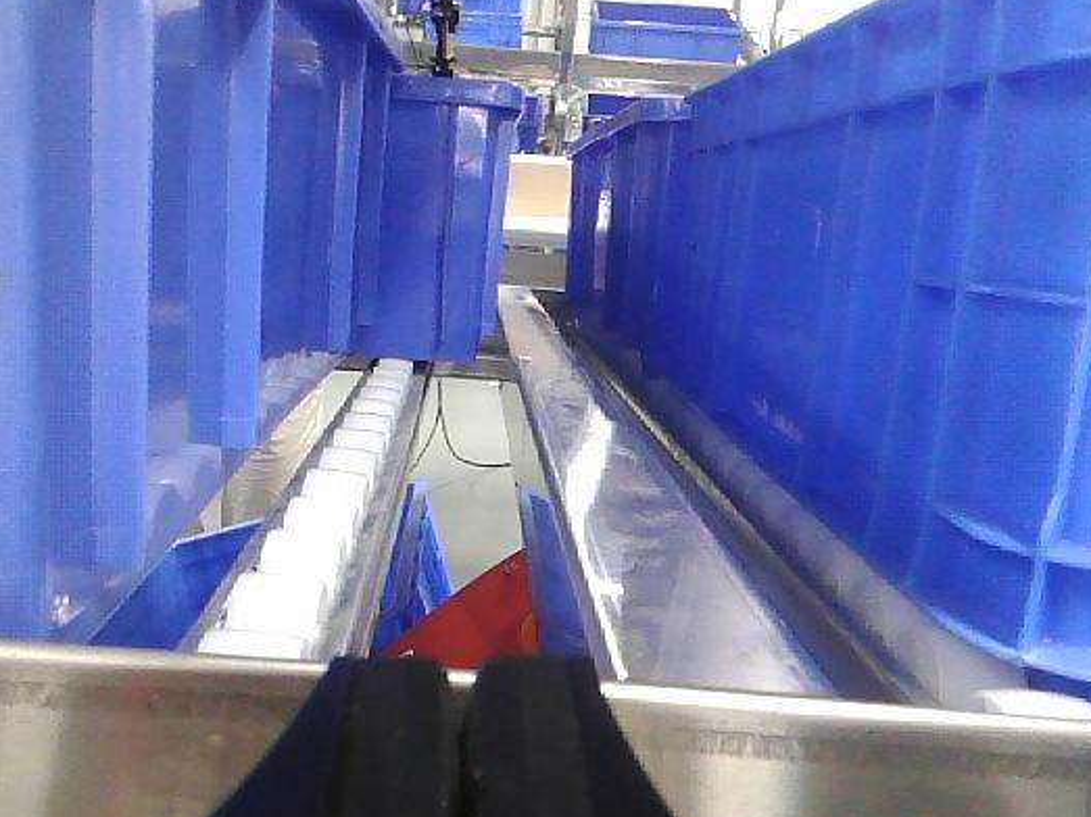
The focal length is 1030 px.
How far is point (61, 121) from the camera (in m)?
0.202
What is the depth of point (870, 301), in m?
0.309
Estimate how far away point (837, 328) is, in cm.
33.7
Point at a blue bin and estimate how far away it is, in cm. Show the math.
Pixel: (434, 230)
Edges: (418, 357), (451, 79)
Apparent size = sqrt((451 - 418)^2 + (357 - 79)^2) = 280 px
True size: about 18.1 cm
Depth = focal length * true size / apparent size = 1030 * 18.1 / 280 = 66.6 cm
